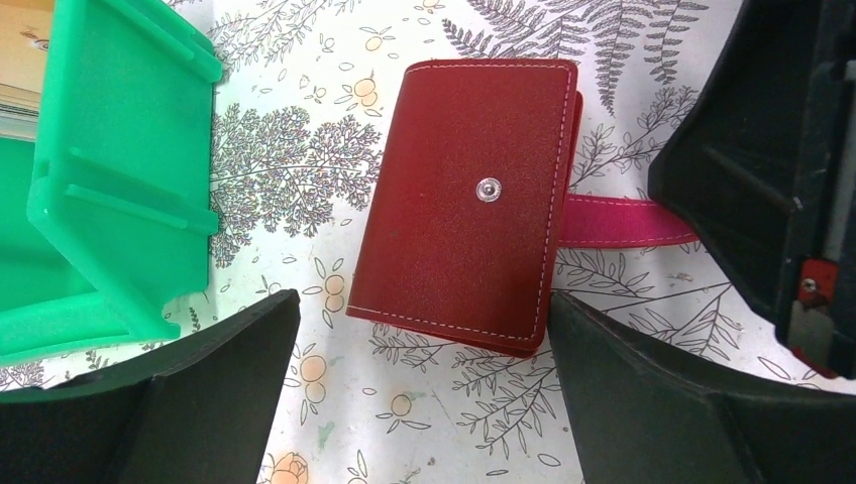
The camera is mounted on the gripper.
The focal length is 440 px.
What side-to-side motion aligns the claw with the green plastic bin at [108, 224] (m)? 0.12 metres to the left
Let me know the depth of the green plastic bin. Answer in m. 0.16 metres
